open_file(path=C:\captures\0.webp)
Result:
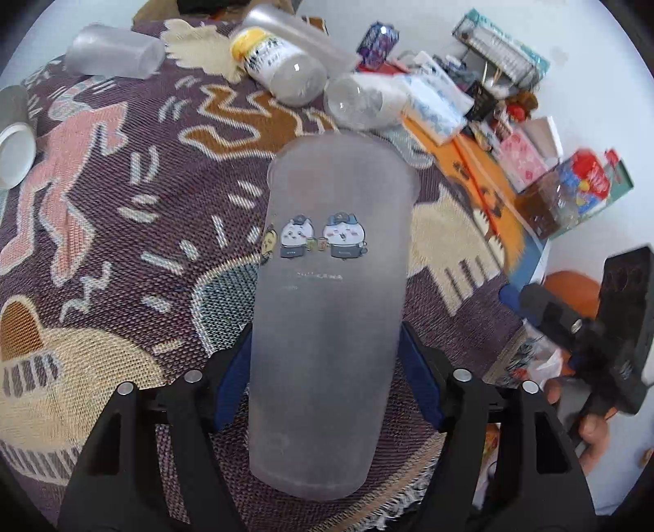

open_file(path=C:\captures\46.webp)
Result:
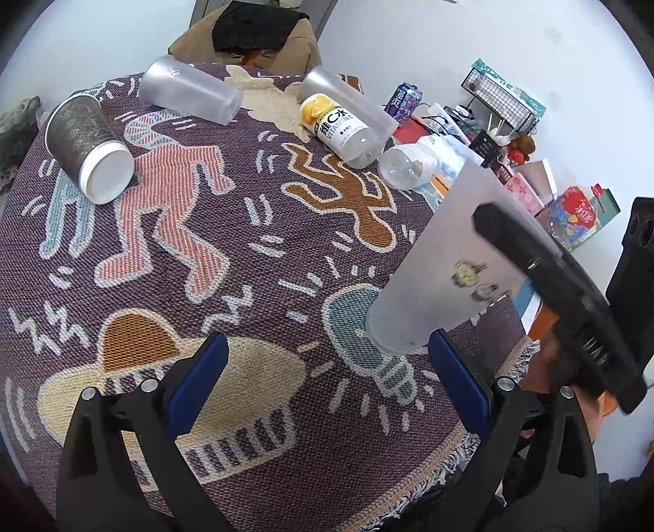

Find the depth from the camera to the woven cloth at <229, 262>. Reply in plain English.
Along the camera's viewing axis, the woven cloth at <229, 262> is 20.3 cm out.

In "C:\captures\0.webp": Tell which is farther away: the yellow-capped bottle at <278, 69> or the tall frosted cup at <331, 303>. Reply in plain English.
Between the yellow-capped bottle at <278, 69> and the tall frosted cup at <331, 303>, the one lying at greater depth is the yellow-capped bottle.

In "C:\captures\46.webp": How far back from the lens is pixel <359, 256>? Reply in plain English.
As far as I can tell, pixel <359, 256> is 26.5 cm from the camera.

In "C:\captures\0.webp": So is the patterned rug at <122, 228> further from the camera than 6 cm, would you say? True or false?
true

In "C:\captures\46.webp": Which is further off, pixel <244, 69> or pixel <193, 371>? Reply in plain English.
Between pixel <244, 69> and pixel <193, 371>, the object deeper in the scene is pixel <244, 69>.

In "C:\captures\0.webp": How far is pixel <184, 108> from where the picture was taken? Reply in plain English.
The camera depth at pixel <184, 108> is 18.7 cm.

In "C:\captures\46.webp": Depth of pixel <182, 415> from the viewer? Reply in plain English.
Measured from the camera, pixel <182, 415> is 6.3 cm away.

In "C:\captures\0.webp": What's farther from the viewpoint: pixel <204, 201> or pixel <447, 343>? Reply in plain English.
When pixel <204, 201> and pixel <447, 343> are compared by camera distance, the farther is pixel <447, 343>.

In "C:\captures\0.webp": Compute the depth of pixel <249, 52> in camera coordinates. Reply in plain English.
Pixel <249, 52> appears at a camera distance of 20.1 cm.

